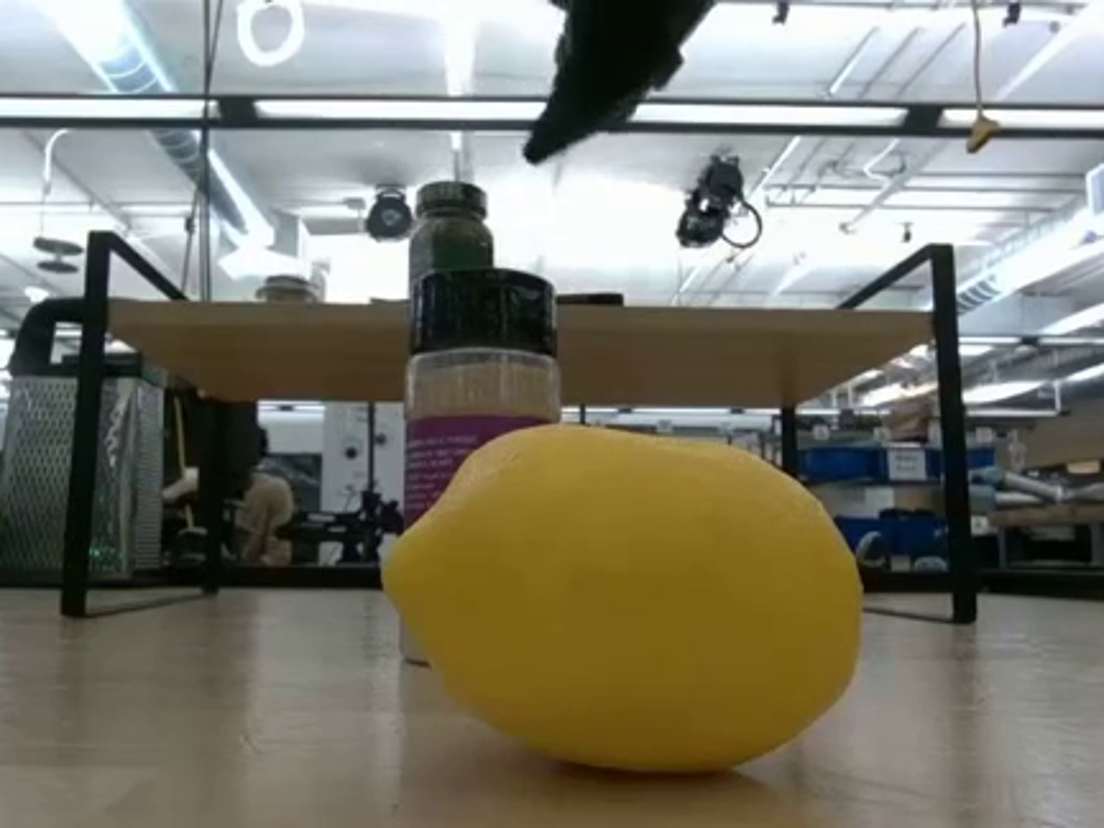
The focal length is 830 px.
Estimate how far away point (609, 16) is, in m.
0.433
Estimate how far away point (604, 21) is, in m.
0.432
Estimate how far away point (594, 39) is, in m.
0.447
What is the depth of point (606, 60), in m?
0.455
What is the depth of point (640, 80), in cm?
44.6
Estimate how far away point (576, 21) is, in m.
0.442
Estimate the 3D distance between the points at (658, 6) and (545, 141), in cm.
8.9
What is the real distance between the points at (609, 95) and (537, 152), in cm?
4.8
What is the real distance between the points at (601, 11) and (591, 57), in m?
0.026
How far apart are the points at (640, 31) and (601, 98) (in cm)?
3.7
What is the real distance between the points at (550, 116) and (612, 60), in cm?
4.4
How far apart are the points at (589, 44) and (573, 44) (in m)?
0.008
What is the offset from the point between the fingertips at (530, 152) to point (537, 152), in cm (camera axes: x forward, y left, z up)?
-0.4, -0.4, -0.1
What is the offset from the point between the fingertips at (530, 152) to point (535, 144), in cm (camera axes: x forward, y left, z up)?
-0.5, -0.3, 0.2
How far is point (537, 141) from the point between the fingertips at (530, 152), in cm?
0.8
